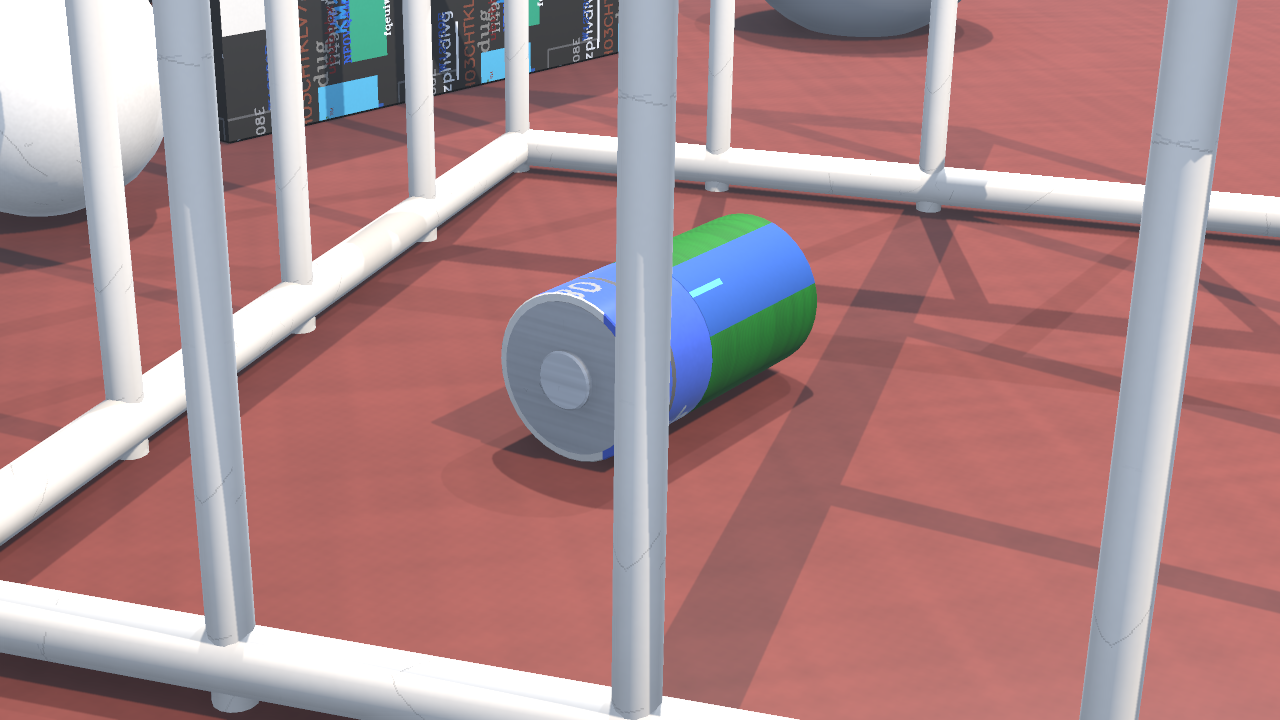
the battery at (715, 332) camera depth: 0.267 metres
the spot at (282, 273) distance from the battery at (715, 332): 0.085 metres
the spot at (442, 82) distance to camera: 0.479 metres
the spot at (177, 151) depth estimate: 0.177 metres
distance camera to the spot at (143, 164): 0.369 metres
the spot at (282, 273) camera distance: 0.309 metres
